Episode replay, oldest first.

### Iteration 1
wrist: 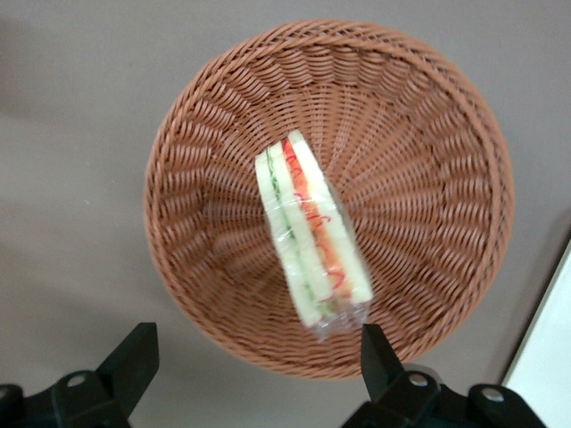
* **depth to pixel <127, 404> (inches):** 4.7
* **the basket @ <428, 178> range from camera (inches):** 11.9

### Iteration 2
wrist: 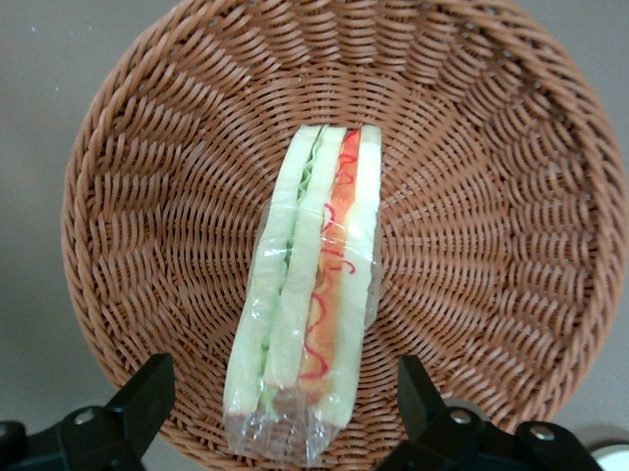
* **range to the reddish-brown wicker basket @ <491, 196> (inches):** 8.9

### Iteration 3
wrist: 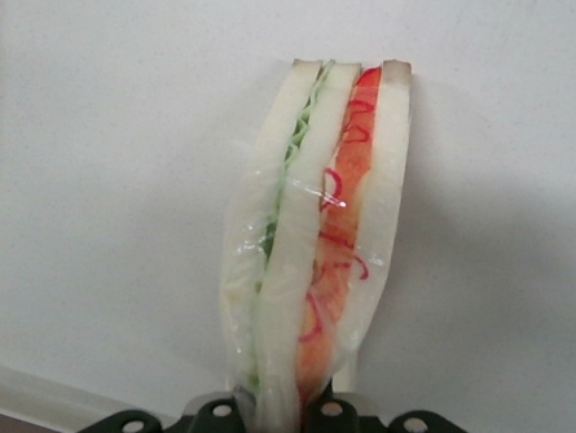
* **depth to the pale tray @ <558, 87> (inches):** 7.3

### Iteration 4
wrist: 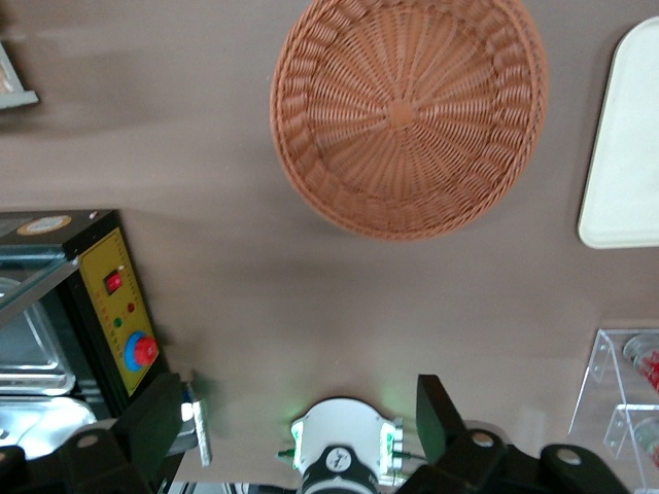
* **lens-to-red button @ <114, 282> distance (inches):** 21.5
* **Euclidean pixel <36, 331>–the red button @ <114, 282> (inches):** 5.0
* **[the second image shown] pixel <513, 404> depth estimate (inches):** 8.3
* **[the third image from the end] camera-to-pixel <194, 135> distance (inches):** 9.1
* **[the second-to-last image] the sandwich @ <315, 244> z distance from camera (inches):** 5.5
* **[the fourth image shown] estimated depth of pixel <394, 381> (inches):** 26.5
